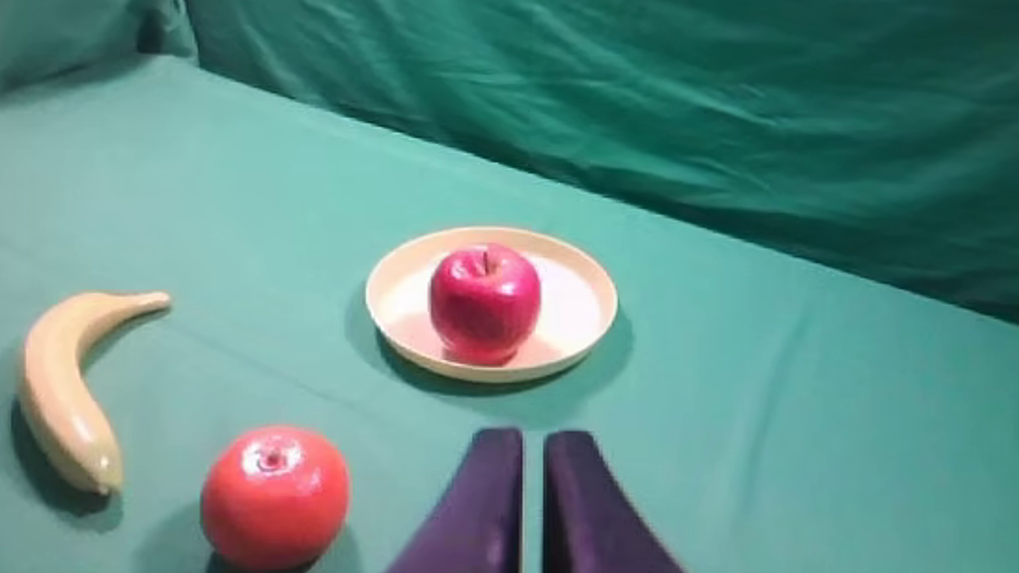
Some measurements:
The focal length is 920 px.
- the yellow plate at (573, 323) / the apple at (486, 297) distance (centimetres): 10.7
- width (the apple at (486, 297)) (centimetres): 7.4
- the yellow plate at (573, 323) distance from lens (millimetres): 686
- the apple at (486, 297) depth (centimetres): 60.2
